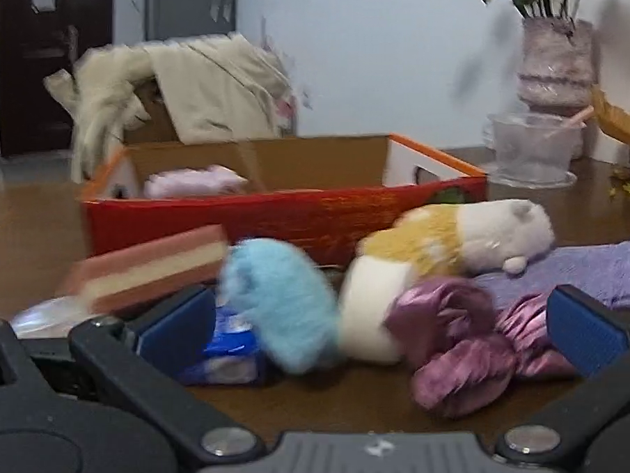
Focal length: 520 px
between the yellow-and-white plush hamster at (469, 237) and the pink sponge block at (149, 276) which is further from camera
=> The yellow-and-white plush hamster.
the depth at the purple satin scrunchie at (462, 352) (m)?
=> 0.237 metres.
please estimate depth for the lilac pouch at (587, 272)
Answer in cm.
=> 31.4 centimetres.
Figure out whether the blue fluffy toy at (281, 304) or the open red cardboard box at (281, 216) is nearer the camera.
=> The blue fluffy toy.
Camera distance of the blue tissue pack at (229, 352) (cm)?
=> 24.9 centimetres.
